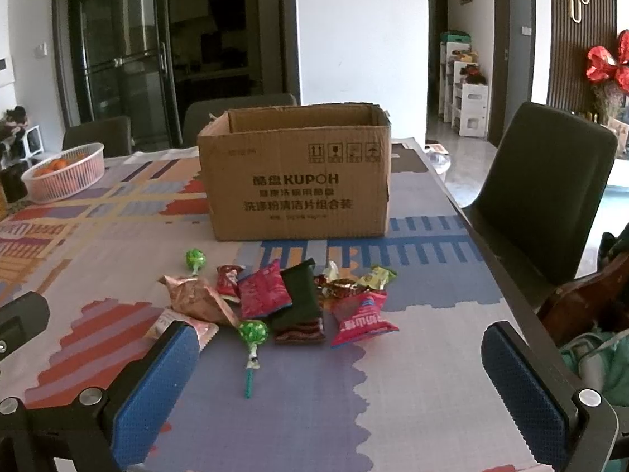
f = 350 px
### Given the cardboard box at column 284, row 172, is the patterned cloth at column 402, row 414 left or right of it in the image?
Right

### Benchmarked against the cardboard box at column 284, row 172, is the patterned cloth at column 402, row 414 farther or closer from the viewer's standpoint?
Closer

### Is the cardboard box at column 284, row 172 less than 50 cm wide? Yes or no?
Yes

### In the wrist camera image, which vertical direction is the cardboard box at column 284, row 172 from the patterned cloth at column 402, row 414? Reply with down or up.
Up

